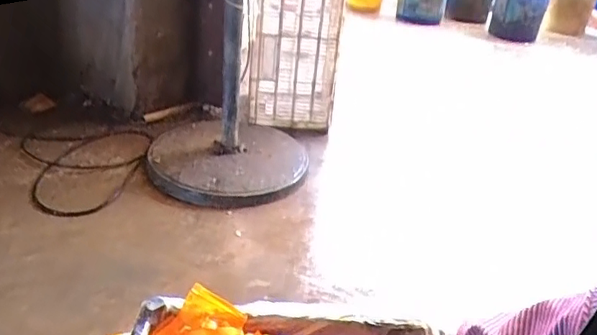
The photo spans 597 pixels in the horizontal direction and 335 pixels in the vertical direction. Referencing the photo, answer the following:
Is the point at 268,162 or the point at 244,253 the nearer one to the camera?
the point at 244,253

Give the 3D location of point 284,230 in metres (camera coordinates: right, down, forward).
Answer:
(-0.032, 0.145, 1.280)

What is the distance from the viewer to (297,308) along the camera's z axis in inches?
27.56

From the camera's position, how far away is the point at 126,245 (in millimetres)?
1195

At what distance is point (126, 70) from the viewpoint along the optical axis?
1.748 meters

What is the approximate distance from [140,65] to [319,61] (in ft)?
2.081

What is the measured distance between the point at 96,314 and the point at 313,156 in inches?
34.79

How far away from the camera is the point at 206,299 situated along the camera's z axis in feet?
2.254

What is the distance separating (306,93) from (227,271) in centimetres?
89.4

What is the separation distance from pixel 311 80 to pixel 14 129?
0.928 metres

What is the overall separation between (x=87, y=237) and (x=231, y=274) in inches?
12.84

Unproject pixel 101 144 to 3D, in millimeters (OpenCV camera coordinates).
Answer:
(-580, -67, 1637)

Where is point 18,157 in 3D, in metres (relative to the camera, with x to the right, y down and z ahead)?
(-0.770, -0.029, 1.526)

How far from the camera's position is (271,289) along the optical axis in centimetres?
112.7

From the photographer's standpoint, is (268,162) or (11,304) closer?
(11,304)

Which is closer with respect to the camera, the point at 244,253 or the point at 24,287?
the point at 24,287

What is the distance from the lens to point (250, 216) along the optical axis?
1.304m

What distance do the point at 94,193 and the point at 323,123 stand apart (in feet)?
2.528

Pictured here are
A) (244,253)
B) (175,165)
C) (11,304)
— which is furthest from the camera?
(175,165)

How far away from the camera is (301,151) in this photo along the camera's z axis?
164.2 cm

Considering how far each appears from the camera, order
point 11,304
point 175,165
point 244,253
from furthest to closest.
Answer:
point 175,165 > point 244,253 > point 11,304

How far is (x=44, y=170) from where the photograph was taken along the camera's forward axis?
1.491 metres

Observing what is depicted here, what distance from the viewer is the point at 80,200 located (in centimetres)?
135.4
